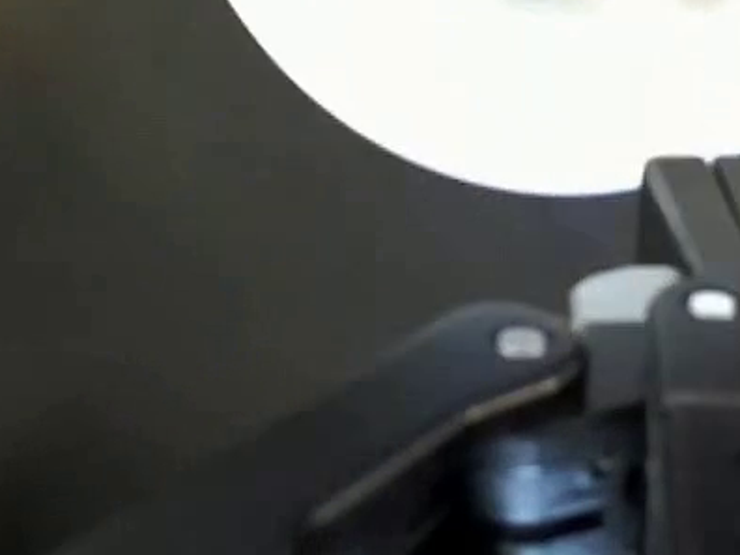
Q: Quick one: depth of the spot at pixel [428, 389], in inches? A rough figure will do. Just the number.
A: 5
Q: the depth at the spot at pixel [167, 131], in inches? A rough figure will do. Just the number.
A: 15
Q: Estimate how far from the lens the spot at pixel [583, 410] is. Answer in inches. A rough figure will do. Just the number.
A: 5
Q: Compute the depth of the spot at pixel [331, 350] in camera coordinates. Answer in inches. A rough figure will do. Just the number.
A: 15
